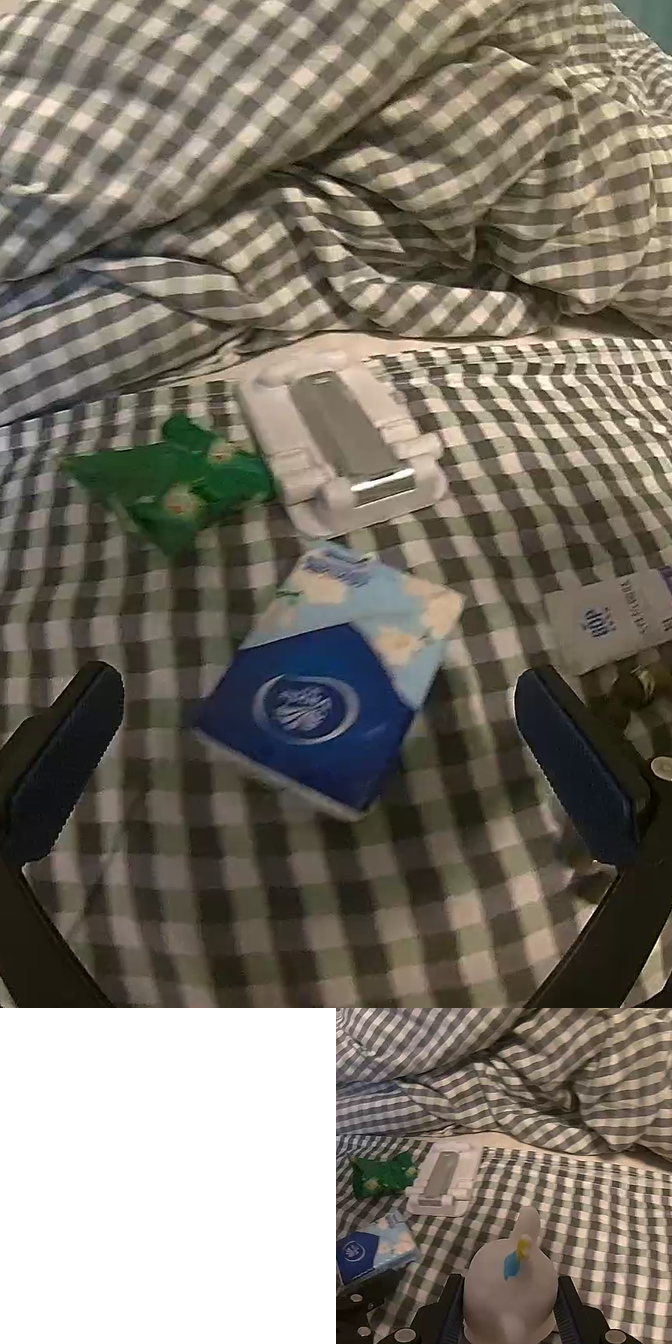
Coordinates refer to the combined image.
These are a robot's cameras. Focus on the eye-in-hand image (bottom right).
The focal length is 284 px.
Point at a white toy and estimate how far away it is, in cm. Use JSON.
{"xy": [510, 1291], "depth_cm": 9.9}
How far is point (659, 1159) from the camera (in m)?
0.279
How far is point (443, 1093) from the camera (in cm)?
32.0
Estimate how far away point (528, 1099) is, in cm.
31.3
